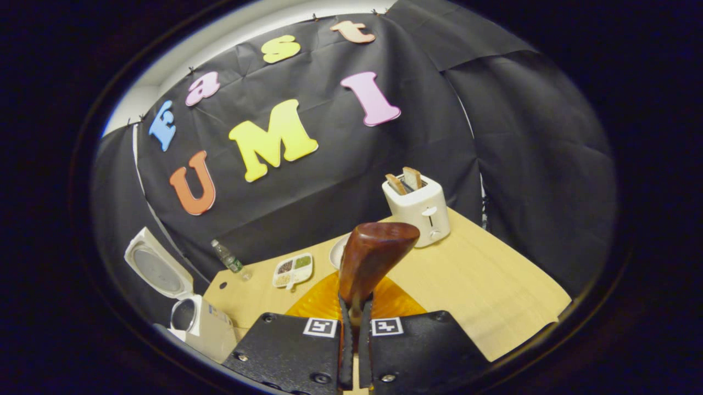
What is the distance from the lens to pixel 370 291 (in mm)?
89

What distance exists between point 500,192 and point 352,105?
85.2cm

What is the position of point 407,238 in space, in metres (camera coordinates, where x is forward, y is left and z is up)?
(0.072, -0.023, -0.018)

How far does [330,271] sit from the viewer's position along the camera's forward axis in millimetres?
474

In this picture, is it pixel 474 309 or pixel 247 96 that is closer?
pixel 474 309

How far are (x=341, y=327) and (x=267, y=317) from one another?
3.8 centimetres

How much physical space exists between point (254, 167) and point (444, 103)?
951 mm

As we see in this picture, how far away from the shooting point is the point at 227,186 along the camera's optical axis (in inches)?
25.39

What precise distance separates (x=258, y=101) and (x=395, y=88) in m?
0.628

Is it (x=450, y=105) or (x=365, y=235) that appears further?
(x=450, y=105)

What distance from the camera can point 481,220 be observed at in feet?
2.851

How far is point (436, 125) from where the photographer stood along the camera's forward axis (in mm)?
685

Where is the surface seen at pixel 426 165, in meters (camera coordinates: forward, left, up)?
(0.735, -0.333, 0.182)

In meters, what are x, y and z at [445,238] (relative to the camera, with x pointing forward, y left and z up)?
(0.424, -0.253, -0.115)

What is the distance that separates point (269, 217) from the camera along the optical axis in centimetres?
69.8

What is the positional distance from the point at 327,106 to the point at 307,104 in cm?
8.7

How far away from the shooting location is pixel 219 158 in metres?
0.610

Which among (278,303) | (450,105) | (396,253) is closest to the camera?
(396,253)

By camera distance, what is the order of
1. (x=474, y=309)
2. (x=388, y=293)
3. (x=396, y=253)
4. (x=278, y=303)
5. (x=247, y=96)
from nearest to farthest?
(x=396, y=253) < (x=388, y=293) < (x=474, y=309) < (x=278, y=303) < (x=247, y=96)

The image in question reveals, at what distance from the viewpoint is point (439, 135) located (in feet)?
2.293

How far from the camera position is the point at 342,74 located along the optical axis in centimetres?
59.7

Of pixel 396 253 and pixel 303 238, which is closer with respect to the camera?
pixel 396 253

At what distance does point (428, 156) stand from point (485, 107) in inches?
16.41
